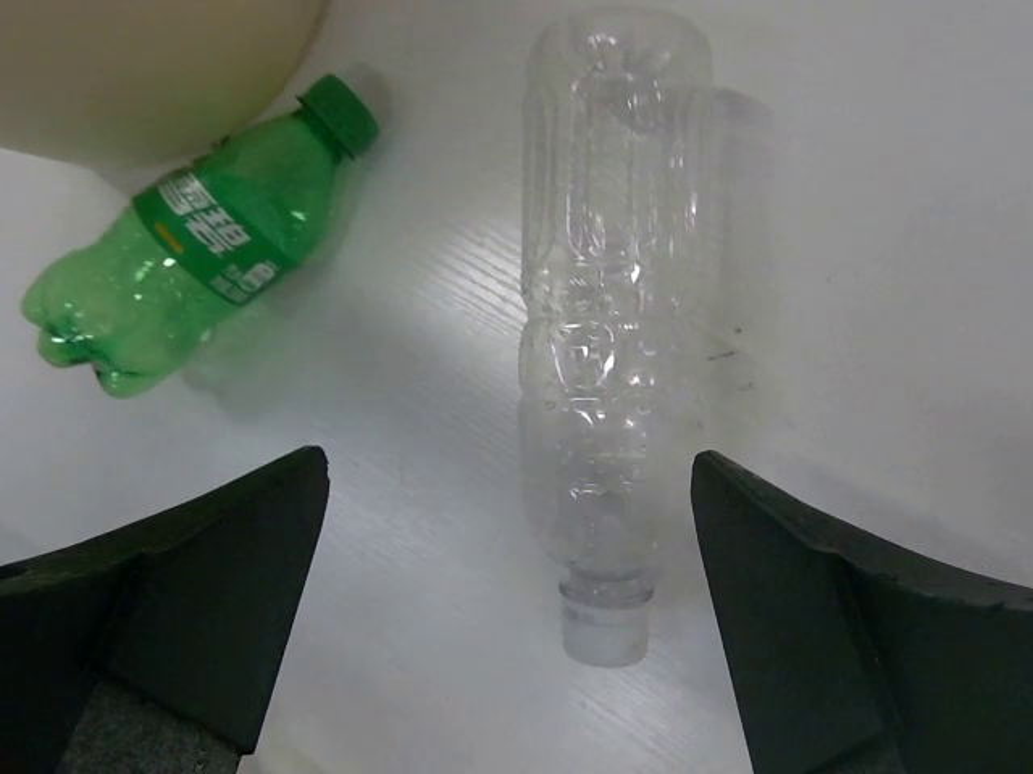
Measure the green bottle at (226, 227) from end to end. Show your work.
True size ~ 16.4 cm
Edges: (55, 364), (369, 113)
Apparent size = sqrt((369 - 55)**2 + (364 - 113)**2) = 402 px
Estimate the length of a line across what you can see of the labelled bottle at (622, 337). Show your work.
True size ~ 6.5 cm
Edges: (523, 335), (693, 340)
Apparent size = sqrt((693 - 523)**2 + (340 - 335)**2) = 170 px
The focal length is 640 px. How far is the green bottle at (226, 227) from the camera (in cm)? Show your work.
Depth = focal length * true size / apparent size = 640 * 16.4 / 402 = 26.1 cm
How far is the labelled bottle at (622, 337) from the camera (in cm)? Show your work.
Depth = focal length * true size / apparent size = 640 * 6.5 / 170 = 24.5 cm
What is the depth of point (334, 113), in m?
0.263
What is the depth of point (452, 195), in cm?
26.8
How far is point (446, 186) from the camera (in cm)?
26.9
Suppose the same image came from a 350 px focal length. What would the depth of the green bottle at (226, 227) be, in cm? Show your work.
Depth = focal length * true size / apparent size = 350 * 16.4 / 402 = 14.3 cm
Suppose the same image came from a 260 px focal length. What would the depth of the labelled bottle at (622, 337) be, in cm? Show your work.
Depth = focal length * true size / apparent size = 260 * 6.5 / 170 = 9.9 cm
